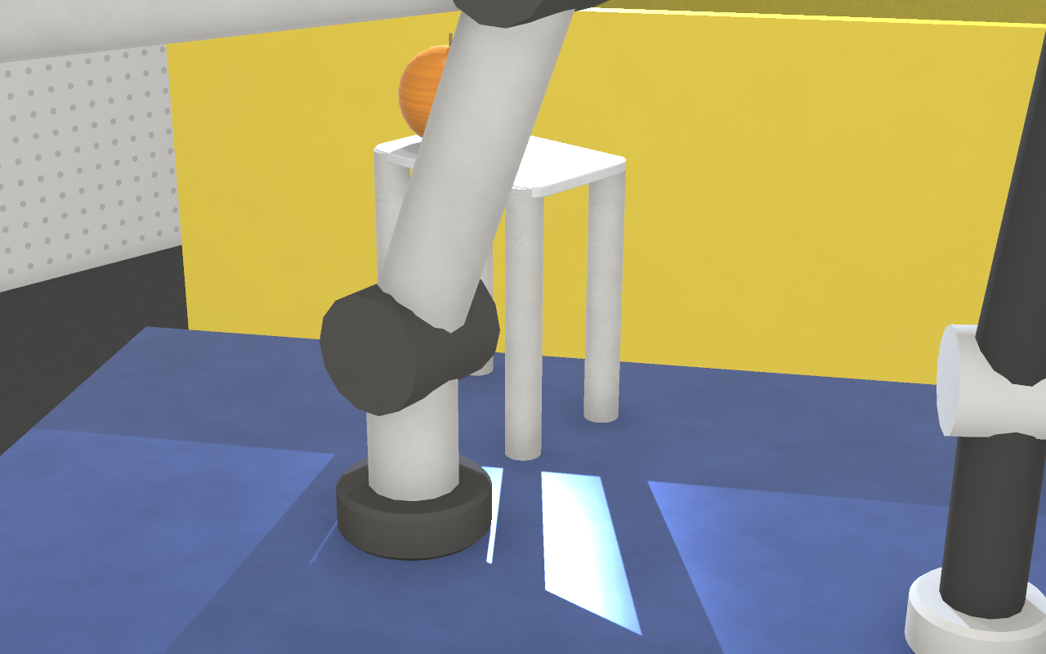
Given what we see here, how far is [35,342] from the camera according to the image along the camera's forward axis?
343.9cm

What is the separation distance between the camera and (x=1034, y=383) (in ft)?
2.73

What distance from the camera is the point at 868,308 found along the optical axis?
141.7 centimetres

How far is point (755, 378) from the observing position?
131.2 centimetres

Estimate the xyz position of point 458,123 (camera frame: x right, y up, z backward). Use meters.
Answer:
(-0.038, 0.119, -0.898)

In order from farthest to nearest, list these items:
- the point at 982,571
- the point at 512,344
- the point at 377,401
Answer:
the point at 512,344
the point at 377,401
the point at 982,571

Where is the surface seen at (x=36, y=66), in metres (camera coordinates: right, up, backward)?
(-1.164, 0.623, -3.658)

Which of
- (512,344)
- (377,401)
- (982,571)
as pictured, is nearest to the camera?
(982,571)

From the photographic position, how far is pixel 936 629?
0.89m

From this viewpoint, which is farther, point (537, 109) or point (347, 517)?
point (347, 517)

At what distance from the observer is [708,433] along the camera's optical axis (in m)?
1.21

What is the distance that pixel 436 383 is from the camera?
990 millimetres

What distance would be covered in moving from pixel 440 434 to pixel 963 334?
349 millimetres

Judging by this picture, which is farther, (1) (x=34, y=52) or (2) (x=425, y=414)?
(2) (x=425, y=414)

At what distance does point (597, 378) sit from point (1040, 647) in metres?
0.43

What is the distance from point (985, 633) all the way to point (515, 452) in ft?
1.31

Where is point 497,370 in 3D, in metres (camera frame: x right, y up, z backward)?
(-0.022, -0.038, -1.323)

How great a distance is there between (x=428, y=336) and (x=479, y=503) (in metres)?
0.13

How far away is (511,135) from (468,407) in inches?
15.51

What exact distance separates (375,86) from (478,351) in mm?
487

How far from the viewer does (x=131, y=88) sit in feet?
12.67

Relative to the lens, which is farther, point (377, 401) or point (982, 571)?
point (377, 401)

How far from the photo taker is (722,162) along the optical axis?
1391 millimetres
